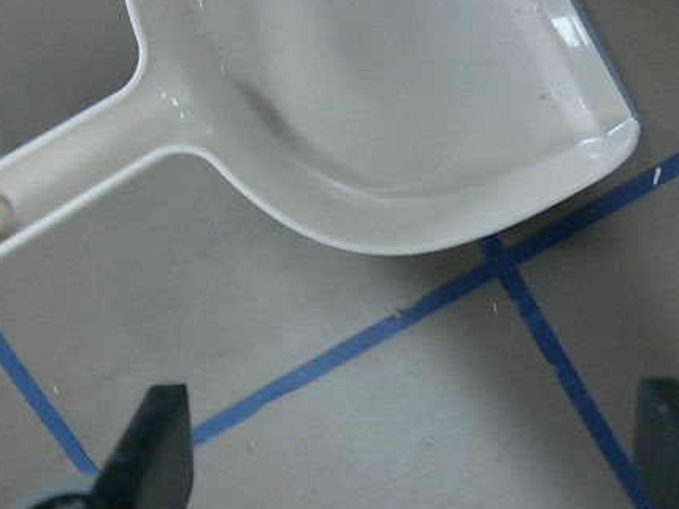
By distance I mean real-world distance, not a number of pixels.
the spot at pixel (256, 221) → the spot at pixel (137, 438) length: 240 millimetres.
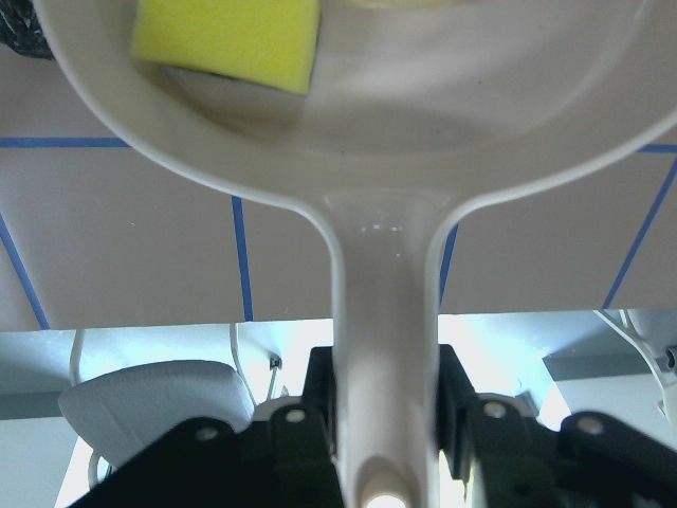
the spot at pixel (129, 219) → the spot at pixel (523, 483) length: 490 millimetres.
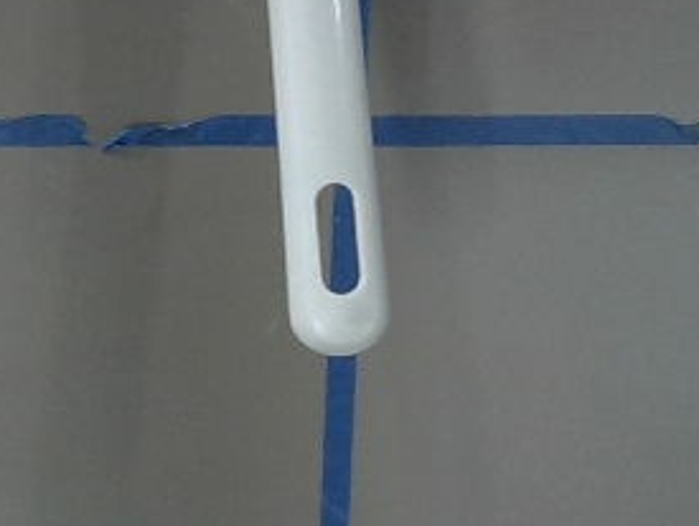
the spot at pixel (590, 491) → the spot at pixel (341, 306) length: 159 millimetres.
